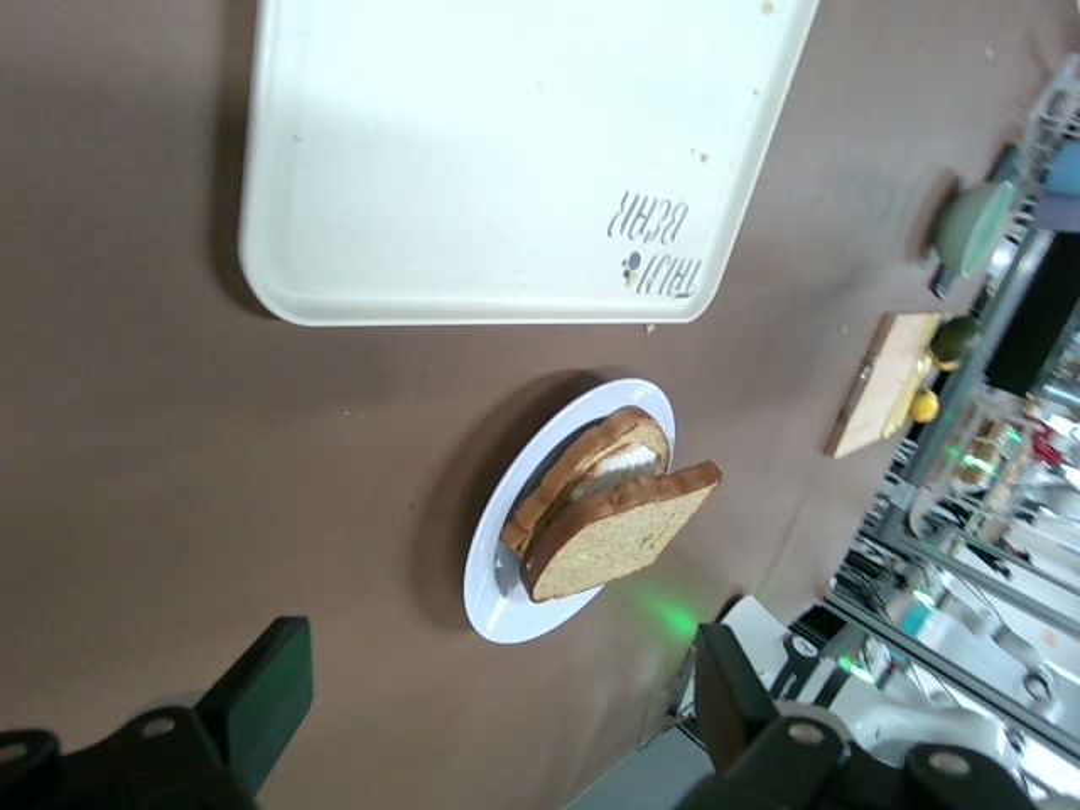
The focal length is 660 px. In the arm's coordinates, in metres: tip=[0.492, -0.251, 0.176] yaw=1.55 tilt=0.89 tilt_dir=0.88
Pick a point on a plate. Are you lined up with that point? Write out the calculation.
Plate: pixel (463, 161)
Where the gripper would land if lowered straight down: (209, 388)
Error right in the image ≈ 0.141 m
Error up in the image ≈ 0.069 m
Image right, in the arm's axes = (cos(yaw), sin(yaw)) = (cos(1.55), sin(1.55)) = (0.021, 1.000)
Image up, in the arm's axes = (-sin(yaw), cos(yaw)) = (-1.000, 0.021)
Move = error right * image right + error up * image up = 0.141 * (0.021, 1.000) + 0.069 * (-1.000, 0.021) = (-0.066, 0.142) m
Target = tip + move = (0.492, -0.251) + (-0.066, 0.142) = (0.426, -0.109) m
Distance to move = sqrt((-0.066)^2 + 0.142^2) = 0.157 m
Lined up (within 0.02 m)? 0.157 >= 0.02, so no
